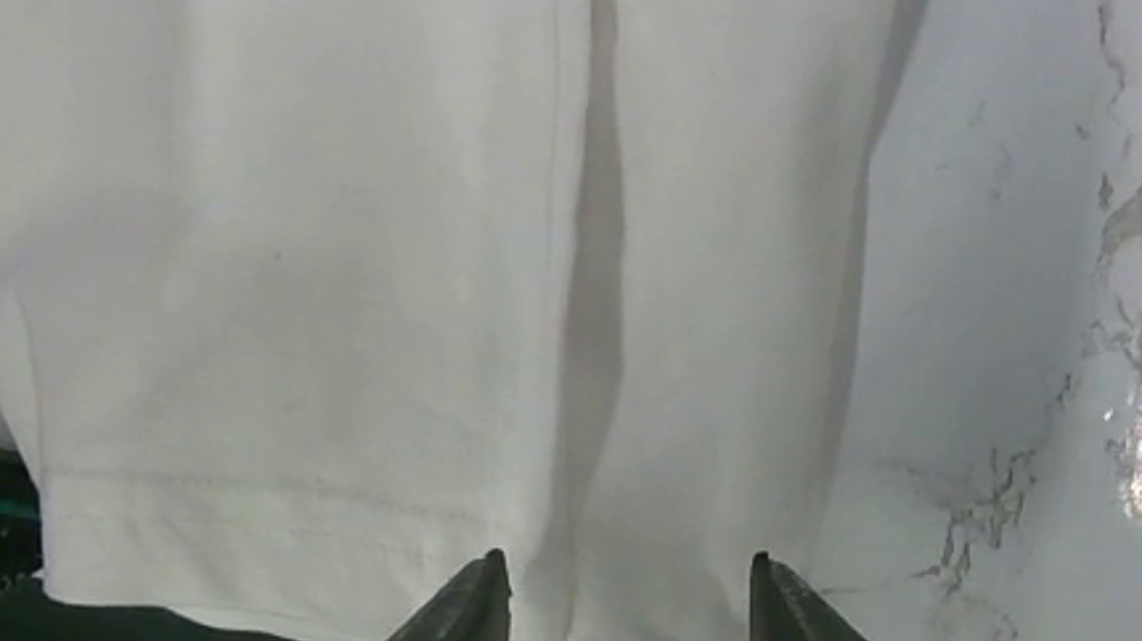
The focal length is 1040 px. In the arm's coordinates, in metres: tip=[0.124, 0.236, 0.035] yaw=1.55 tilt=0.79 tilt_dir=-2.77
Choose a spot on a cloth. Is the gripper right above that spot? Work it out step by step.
Cloth: at (396, 152)
Where the gripper would land: (683, 543)
Gap right in the picture ≈ -0.048 m
Gap up in the picture ≈ 0.065 m
Picture right, in the arm's axes = (cos(yaw), sin(yaw)) = (cos(1.55), sin(1.55)) = (0.021, 1.000)
Picture up, in the arm's axes = (-sin(yaw), cos(yaw)) = (-1.000, 0.021)
Move = gap right × picture right + gap up × picture up = -0.048 × (0.021, 1.000) + 0.065 × (-1.000, 0.021) = (-0.066, -0.047) m
Goal = tip + move = (0.124, 0.236) + (-0.066, -0.047) = (0.058, 0.189) m
Distance to move = √((-0.066)² + (-0.047)²) = 0.081 m
Lined up (within 0.02 m)? 0.081 ≥ 0.02, so no
